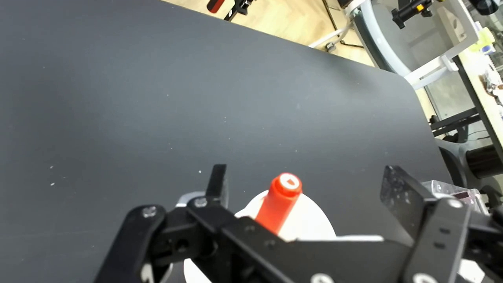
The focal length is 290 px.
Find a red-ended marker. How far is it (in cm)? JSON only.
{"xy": [285, 190], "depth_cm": 14.0}
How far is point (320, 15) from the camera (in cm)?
221.4
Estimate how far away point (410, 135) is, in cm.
58.9
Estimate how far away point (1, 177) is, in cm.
19.8
